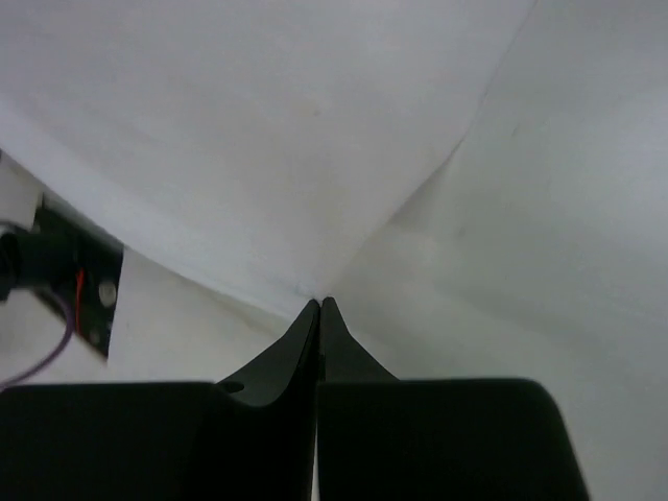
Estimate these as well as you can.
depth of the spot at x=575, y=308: 19.9 centimeters.
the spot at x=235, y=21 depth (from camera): 29.2 centimeters.
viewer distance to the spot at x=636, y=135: 18.5 centimeters.
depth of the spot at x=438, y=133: 23.3 centimeters.
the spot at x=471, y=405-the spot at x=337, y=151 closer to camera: The spot at x=471, y=405.
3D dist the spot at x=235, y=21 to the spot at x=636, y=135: 26.1 centimeters.
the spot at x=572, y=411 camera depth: 20.0 centimeters.
